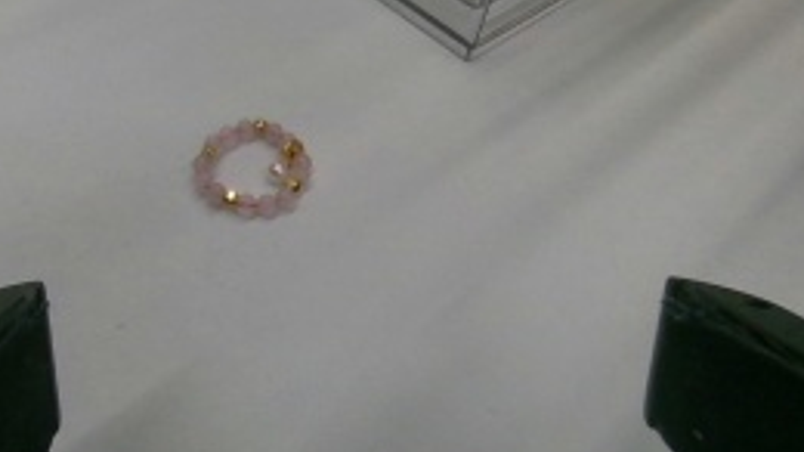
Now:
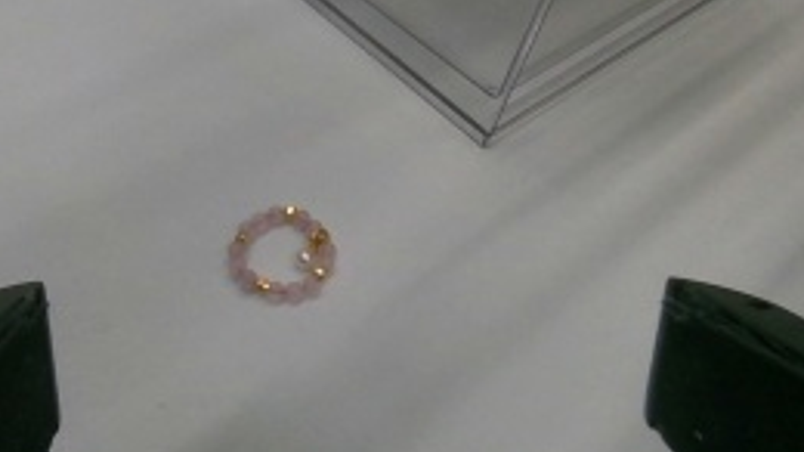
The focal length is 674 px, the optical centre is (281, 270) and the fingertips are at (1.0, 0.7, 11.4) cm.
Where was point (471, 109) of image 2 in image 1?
[452, 22]
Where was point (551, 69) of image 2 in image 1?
out of view
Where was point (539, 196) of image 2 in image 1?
[525, 109]
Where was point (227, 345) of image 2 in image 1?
[194, 261]
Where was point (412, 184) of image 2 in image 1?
[391, 97]
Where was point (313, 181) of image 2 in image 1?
[284, 95]
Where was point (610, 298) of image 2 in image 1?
[601, 216]
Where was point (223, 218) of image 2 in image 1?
[188, 129]
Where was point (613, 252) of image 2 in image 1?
[604, 166]
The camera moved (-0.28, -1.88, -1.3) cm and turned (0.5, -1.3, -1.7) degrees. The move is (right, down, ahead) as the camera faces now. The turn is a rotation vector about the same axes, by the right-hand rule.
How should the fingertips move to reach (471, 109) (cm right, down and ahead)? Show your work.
Same point in image 1: (452, 22)
Lens distortion: small
With the camera's turn undone = (452, 22) rotated by (-0.5, 1.3, 1.7) degrees = (475, 33)
Disparity in y = 33 - 109 = -76 px
Pixels from centre = 33 - 270 = -237 px
Depth = (focal length · move down - pixels from centre · move ahead) / disparity = (674 · (-1.88) - (-237) · (-1.3)) / (-76) = (-1267.12 - 308.1) / (-76) = -1575.22 / (-76) = 20.7 cm
Right of the camera = (x - centre x) · depth / focal length = (471 - 281) · 20.7 / 674 = 5.8 cm
Down from the camera = (y - centre y) · depth / focal length = (109 - 270) · 20.7 / 674 = -4.9 cm
From the fingertips = (right, down, depth) - fingertips = (5.8, -4.9, 20.7) - (1.0, 0.7, 11.4) = (4.8, -5.6, 9.3) cm
Between the fingers? no
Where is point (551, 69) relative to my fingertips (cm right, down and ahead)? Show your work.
Same point in image 1: out of view, so can't triangulate
Estimated depth ≈ 21.7 cm
Right of the camera = (x - centre x) · depth / focal length = (551 - 281) · 21.7 / 674 = 8.7 cm
Down from the camera = (y - centre y) · depth / focal length = (69 - 270) · 21.7 / 674 = -6.5 cm
From the fingertips = (right, down, depth) - fingertips = (8.7, -6.5, 21.7) - (1.0, 0.7, 11.4) = (7.7, -7.2, 10.3) cm
Between the fingers? no
